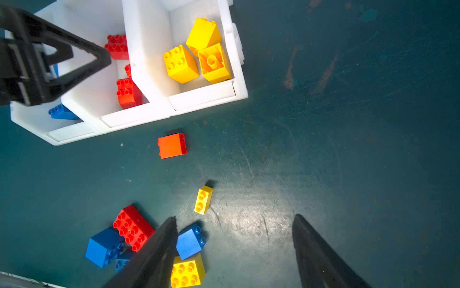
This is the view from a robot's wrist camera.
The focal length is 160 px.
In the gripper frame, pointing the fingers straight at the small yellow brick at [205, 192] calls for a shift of 3.4 centimeters to the left and 8.8 centimeters down.
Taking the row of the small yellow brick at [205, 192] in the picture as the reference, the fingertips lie below it.
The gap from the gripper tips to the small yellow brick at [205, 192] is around 14.7 centimeters.
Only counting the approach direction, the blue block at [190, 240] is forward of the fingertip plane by 8.8 centimeters.
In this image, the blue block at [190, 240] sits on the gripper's left.
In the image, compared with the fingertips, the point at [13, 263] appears lower.
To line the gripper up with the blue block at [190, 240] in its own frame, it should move 5.7 centimeters to the left and 15.2 centimeters down.
